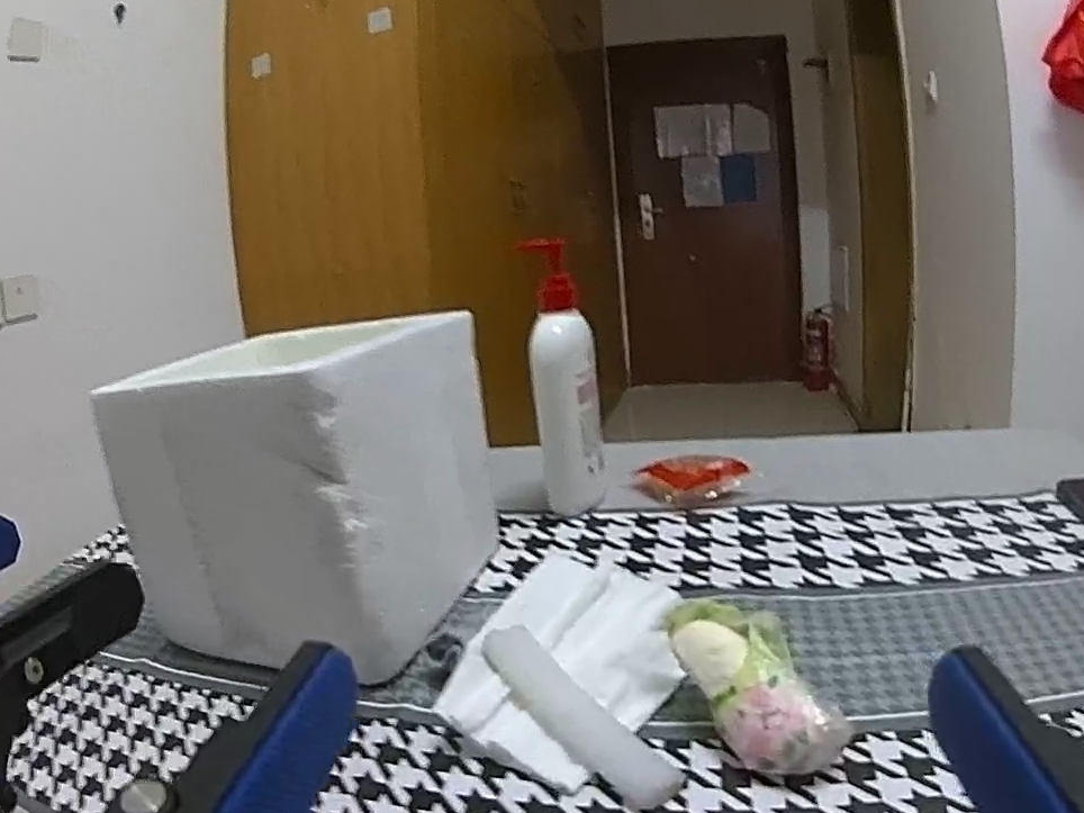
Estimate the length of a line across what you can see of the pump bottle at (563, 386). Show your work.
True span ≈ 19.8 cm
Endpoints: (552, 239), (574, 514)
Span in the image = √((574 - 552)² + (514 - 239)²) = 276 px
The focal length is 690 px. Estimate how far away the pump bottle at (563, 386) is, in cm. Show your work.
Distance from the camera = focal length · true span / span in the image = 690 · 19.8 / 276 = 49.5 cm
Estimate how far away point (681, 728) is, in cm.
27.7
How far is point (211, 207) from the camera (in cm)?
140.9
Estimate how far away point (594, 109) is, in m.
3.234
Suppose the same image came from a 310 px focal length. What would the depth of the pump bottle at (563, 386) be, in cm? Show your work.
Distance from the camera = focal length · true span / span in the image = 310 · 19.8 / 276 = 22.2 cm
